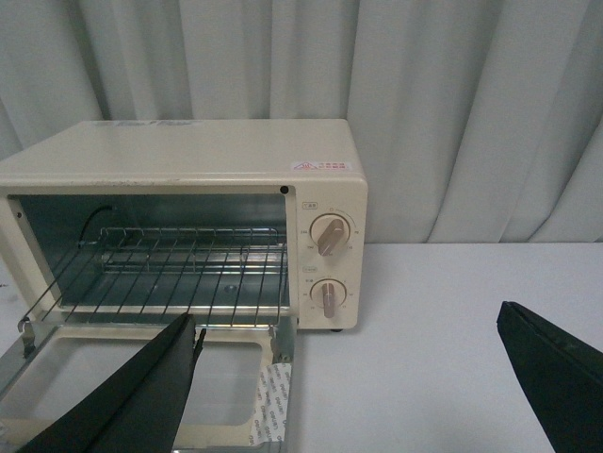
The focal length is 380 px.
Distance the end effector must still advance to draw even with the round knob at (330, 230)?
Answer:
Roughly 21.6 centimeters
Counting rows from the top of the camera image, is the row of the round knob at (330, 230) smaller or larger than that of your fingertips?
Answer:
Smaller
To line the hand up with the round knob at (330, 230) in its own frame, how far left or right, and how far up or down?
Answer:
Right: 1.7 centimeters / down: 9.8 centimeters
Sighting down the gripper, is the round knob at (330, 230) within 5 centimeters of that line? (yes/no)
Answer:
No
